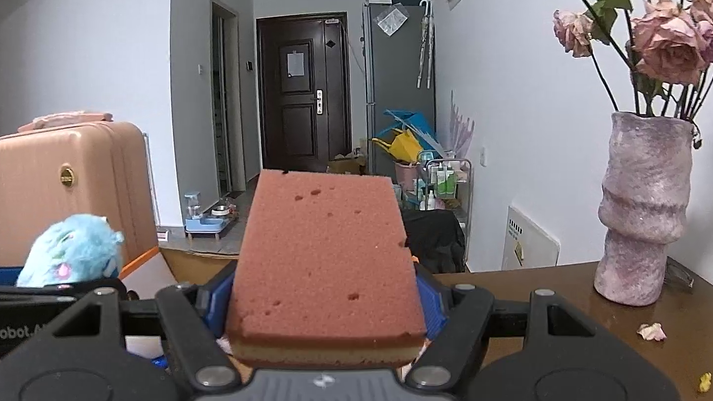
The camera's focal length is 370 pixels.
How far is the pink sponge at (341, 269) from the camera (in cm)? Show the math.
Real span ~ 6.3 cm
Edges: (237, 268), (415, 271)
Span in pixels = sqrt((415 - 237)**2 + (271 - 268)**2) = 178 px
Depth = focal length * real span / span in pixels = 370 * 6.3 / 178 = 13.1 cm
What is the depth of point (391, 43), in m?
2.742
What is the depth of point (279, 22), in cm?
445.2
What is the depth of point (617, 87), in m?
0.615
